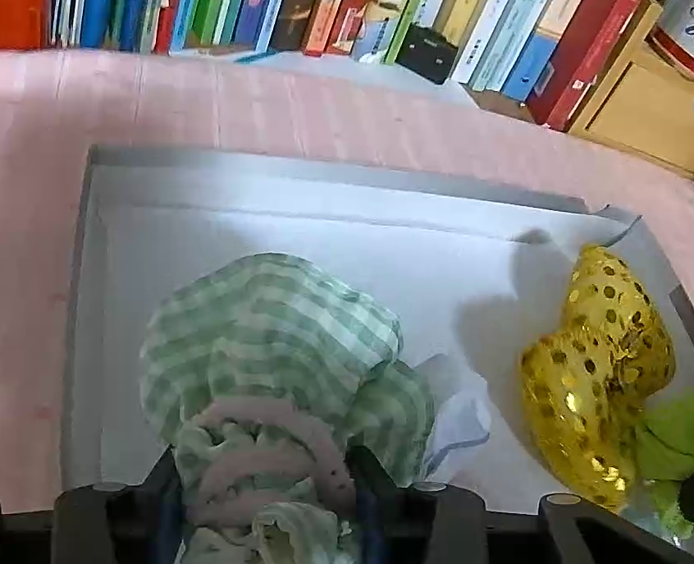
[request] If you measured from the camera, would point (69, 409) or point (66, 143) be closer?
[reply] Point (69, 409).
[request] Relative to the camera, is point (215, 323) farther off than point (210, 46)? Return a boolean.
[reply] False
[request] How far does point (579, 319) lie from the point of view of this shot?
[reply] ~25.3 centimetres.
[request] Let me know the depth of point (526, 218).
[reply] ~31.1 centimetres.
